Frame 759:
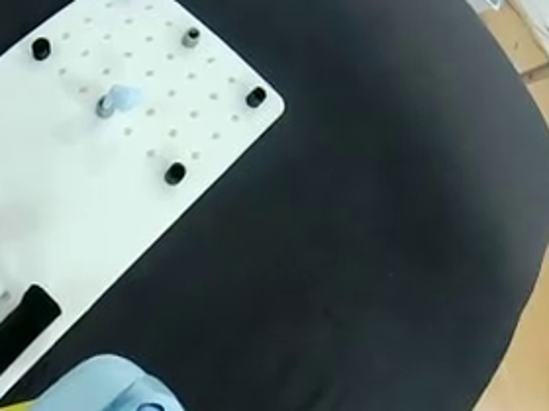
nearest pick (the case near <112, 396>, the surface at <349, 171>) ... the case near <112, 396>
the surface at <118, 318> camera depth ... 22.4 centimeters
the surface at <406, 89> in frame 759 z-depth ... 36.2 centimeters
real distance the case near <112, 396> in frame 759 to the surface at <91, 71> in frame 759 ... 21.1 centimeters
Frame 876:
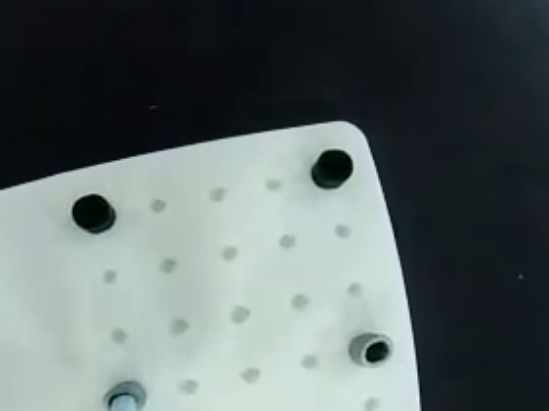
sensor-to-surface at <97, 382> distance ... 11.4 centimeters
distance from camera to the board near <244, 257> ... 13.2 centimeters
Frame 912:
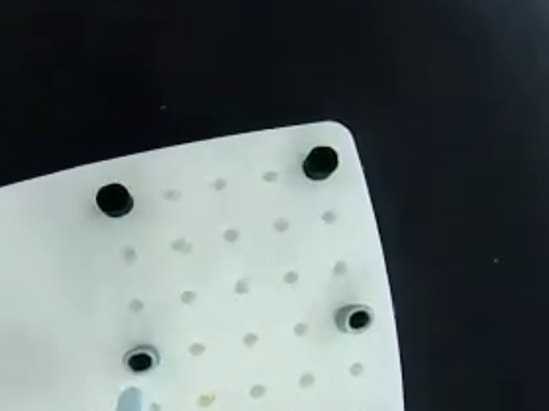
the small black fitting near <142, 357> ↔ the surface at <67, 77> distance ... 12.7 centimeters
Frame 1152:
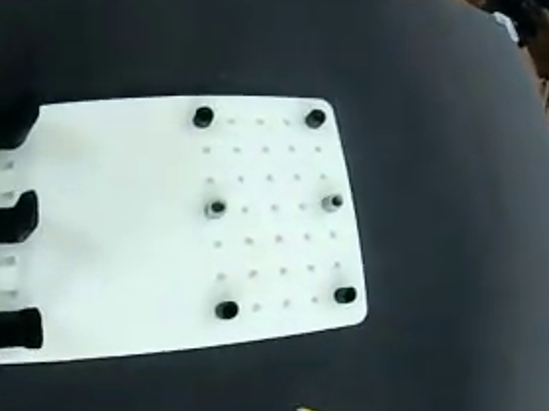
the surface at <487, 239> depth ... 34.1 centimeters
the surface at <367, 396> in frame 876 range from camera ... 12.8 centimeters
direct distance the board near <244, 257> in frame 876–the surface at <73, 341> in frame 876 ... 6.2 centimeters
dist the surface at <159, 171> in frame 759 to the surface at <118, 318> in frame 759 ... 9.2 centimeters
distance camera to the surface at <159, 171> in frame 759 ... 24.5 centimeters
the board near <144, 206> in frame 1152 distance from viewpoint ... 23.3 centimeters
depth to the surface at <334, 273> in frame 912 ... 15.7 centimeters
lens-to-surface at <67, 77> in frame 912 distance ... 16.5 centimeters
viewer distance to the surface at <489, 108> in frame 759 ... 42.6 centimeters
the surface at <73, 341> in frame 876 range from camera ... 11.6 centimeters
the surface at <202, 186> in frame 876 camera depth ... 13.6 centimeters
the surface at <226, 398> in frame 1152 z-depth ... 22.7 centimeters
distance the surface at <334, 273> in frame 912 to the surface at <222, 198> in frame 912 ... 5.1 centimeters
